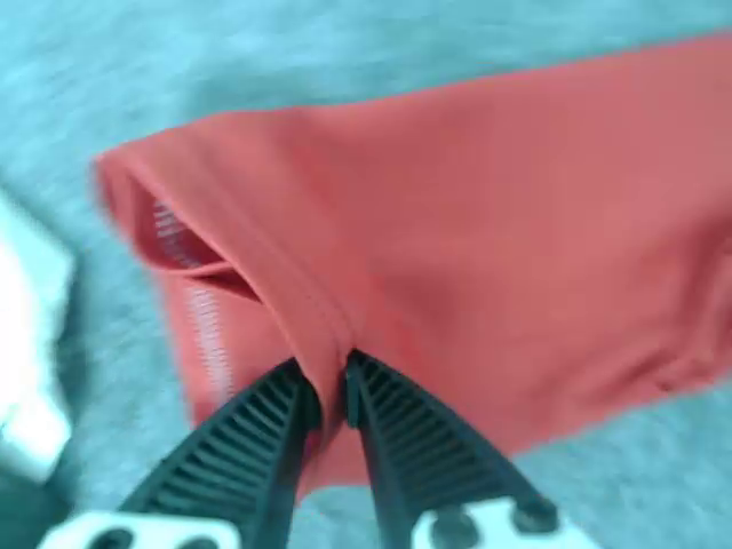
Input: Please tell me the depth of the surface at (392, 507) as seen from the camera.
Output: ~8.4 cm
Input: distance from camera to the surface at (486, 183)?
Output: ~17.9 cm
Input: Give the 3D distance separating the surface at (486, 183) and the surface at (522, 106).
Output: ~2.8 cm
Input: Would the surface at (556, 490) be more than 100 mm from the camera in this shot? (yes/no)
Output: yes
